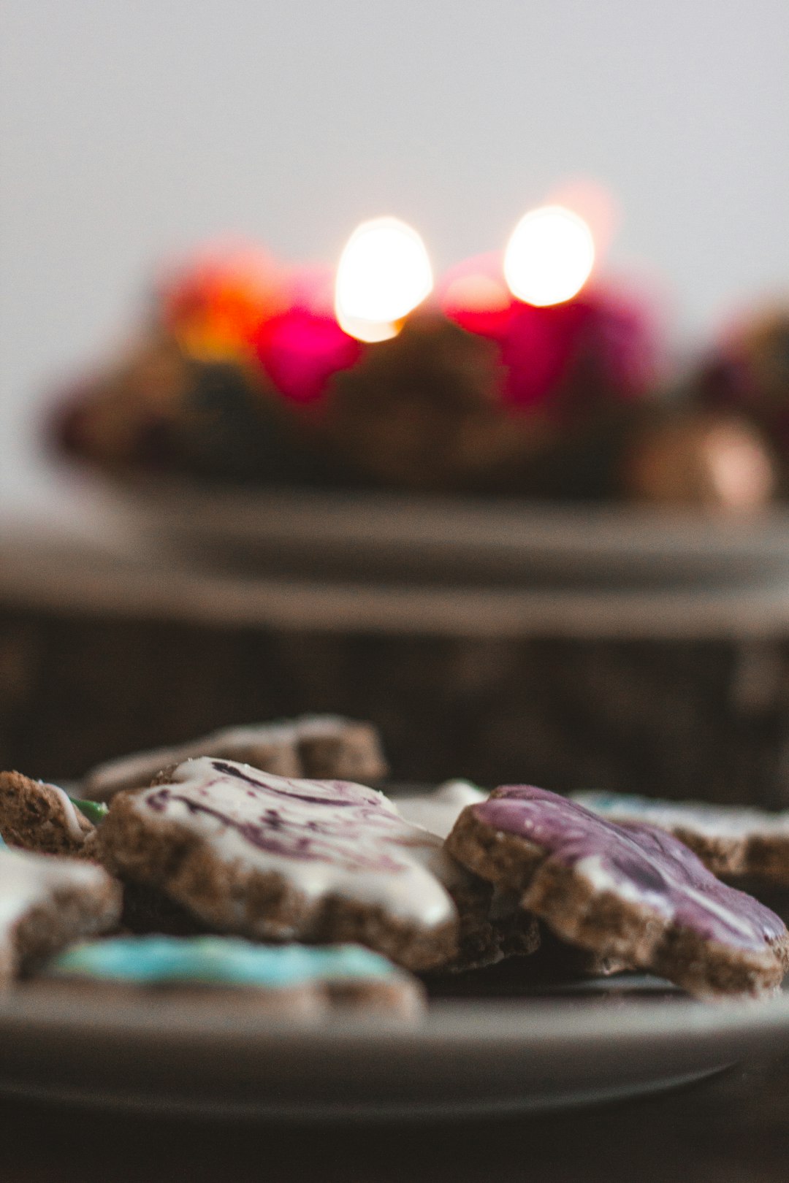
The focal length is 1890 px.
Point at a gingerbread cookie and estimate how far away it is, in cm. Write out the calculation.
Pixel: (294, 860)
Opposite edges: (109, 810), (485, 913)
Apparent size = √((485 − 109)² + (913 − 810)²) = 390 px
Actual size ≈ 6.3 cm
Distance from the camera = focal length × actual size ÷ apparent size = 1890 × 6.3 ÷ 390 = 30.5 cm
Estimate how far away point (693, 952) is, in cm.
30.3
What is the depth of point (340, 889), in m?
0.297
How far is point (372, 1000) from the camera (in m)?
0.266
